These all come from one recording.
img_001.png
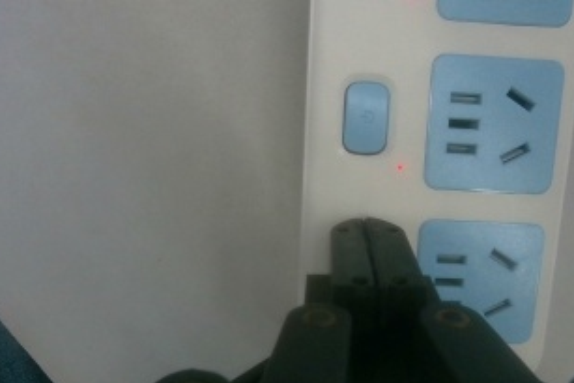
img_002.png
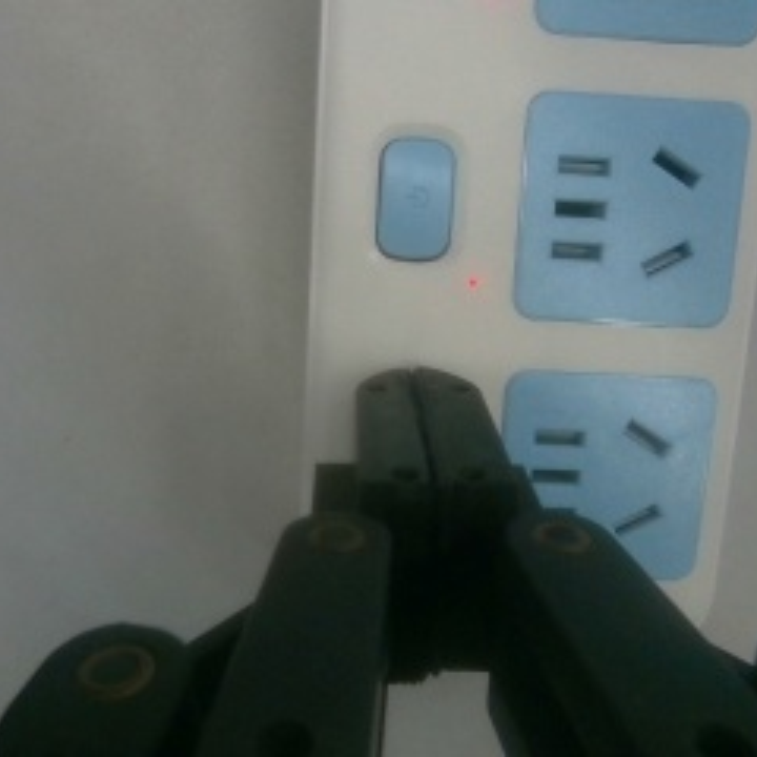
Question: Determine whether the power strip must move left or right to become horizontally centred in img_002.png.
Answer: Left.

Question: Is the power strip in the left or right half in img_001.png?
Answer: Right.

